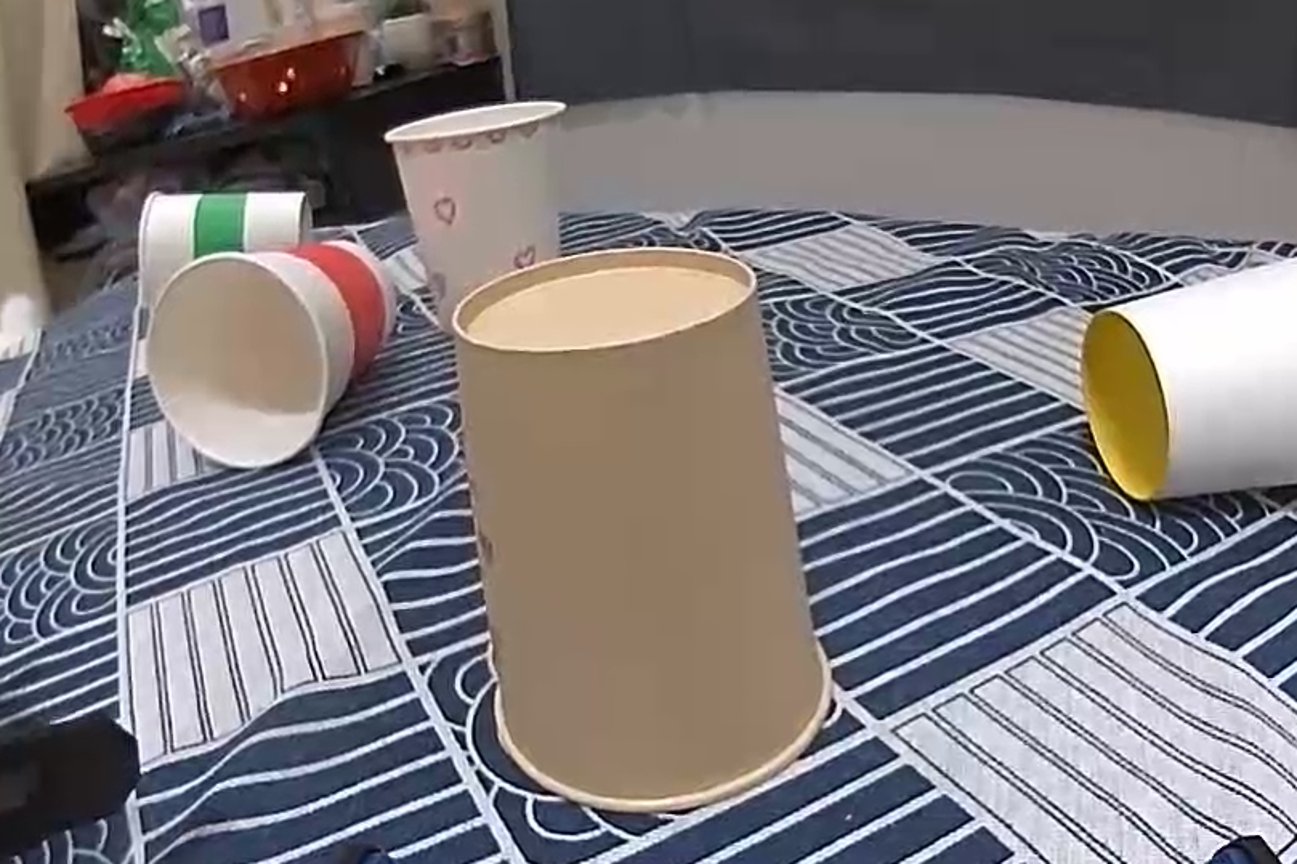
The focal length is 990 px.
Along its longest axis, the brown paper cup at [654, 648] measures 10 centimetres.
